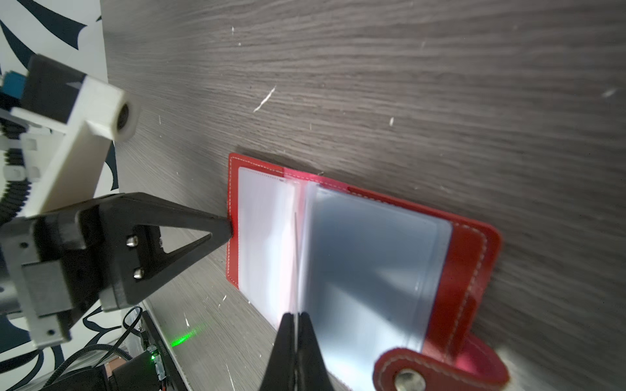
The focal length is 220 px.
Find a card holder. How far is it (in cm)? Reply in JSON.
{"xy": [344, 253], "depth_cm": 11.1}
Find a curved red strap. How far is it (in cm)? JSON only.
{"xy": [485, 372], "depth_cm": 7.6}
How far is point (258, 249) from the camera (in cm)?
16.0
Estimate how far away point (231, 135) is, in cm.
16.8
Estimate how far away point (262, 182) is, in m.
0.144
